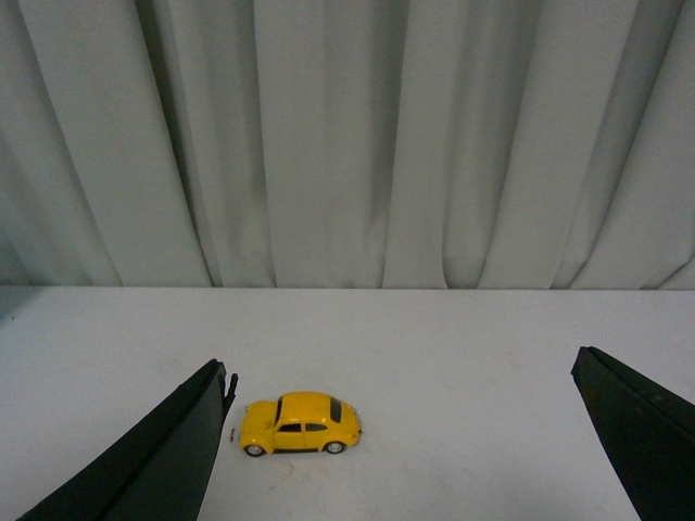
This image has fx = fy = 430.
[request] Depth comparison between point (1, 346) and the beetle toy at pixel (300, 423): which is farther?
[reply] Point (1, 346)
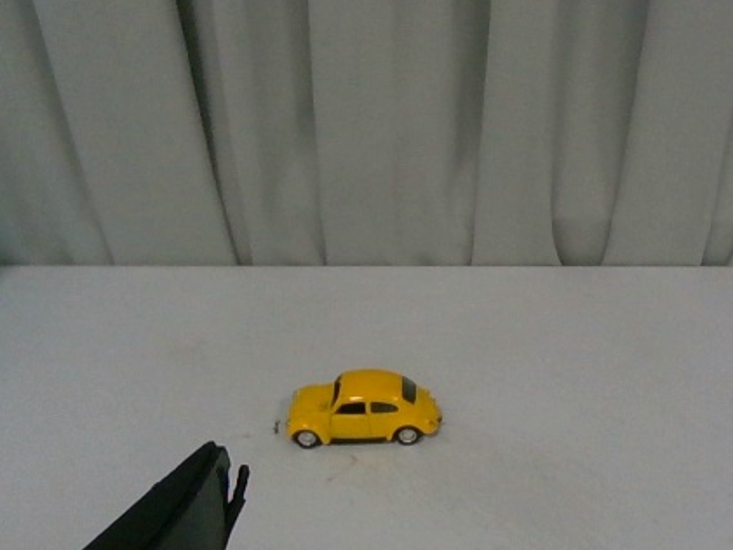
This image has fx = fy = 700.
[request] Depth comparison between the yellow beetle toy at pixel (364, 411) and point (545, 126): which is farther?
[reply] Point (545, 126)
